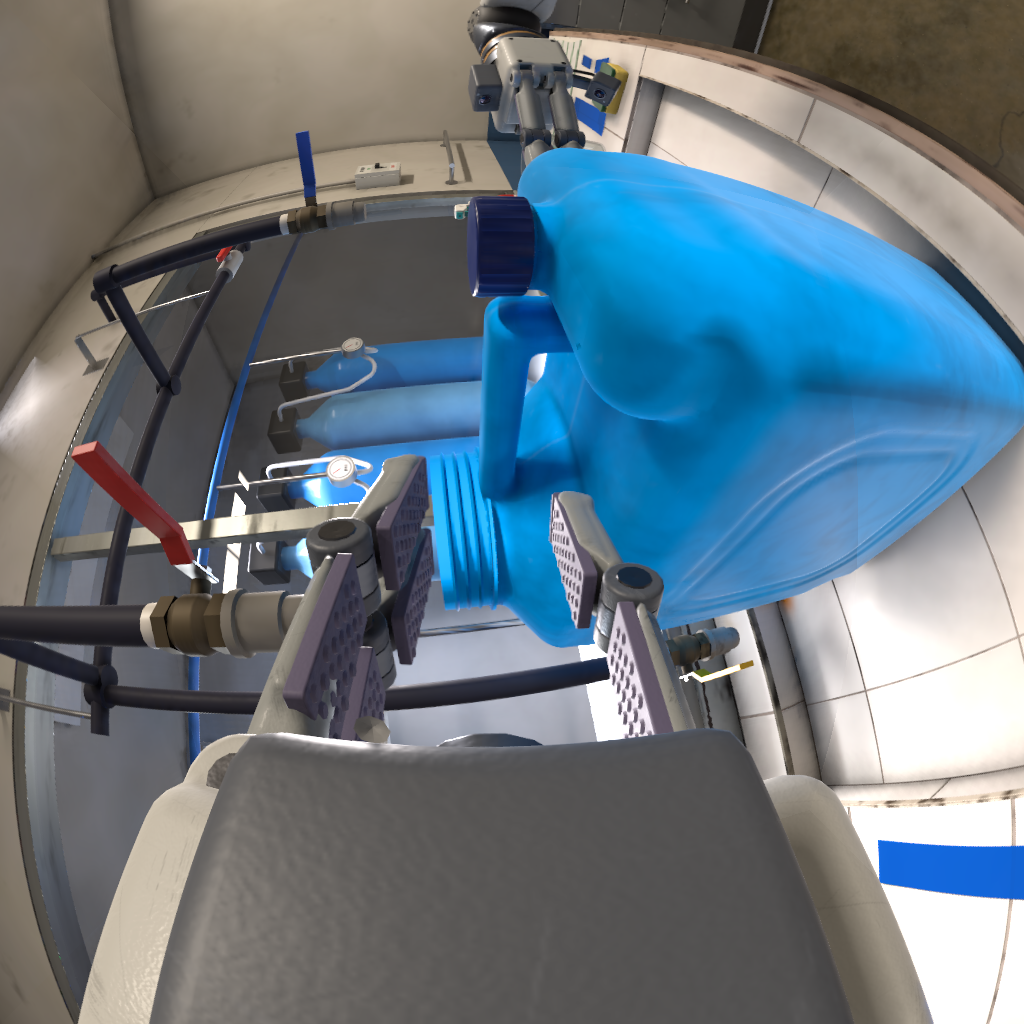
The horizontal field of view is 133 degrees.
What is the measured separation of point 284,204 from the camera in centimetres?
109.2

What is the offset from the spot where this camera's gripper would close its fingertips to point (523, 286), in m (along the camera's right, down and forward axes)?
(0.010, -0.088, 0.008)

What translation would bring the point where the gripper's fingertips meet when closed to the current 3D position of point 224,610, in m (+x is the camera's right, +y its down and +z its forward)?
(-0.128, 0.036, 0.040)

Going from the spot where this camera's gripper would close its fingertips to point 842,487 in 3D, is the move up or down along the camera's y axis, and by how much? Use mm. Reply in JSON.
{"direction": "up", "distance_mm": 21}

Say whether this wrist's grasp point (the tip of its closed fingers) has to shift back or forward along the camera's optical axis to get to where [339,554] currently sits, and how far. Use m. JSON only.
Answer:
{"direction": "back", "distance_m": 0.048}

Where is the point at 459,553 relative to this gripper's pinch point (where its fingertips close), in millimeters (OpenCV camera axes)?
(-25, 15, 129)

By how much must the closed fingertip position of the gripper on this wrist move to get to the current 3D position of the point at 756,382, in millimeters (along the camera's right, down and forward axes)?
(74, -45, -27)

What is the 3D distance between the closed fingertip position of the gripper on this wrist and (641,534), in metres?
0.079

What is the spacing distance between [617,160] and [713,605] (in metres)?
0.294

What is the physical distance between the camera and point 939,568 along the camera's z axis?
24.7cm

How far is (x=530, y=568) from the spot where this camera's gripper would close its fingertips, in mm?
127

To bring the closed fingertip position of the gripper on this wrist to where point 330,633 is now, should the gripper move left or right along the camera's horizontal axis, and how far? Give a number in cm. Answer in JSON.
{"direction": "left", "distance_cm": 2.3}

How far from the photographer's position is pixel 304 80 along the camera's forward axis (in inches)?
42.28

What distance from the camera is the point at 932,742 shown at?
0.229m

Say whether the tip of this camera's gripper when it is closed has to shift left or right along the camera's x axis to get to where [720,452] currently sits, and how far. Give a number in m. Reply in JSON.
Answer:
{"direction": "right", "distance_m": 0.073}

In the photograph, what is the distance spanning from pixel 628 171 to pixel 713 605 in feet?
0.941

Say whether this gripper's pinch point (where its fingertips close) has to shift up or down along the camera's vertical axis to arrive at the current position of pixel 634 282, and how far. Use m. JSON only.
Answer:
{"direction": "up", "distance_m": 0.066}

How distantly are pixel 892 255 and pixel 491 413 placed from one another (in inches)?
10.31

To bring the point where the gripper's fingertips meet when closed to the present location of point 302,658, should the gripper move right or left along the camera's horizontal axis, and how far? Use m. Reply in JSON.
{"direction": "left", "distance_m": 0.025}

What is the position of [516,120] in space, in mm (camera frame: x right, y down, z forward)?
(4, -321, 261)
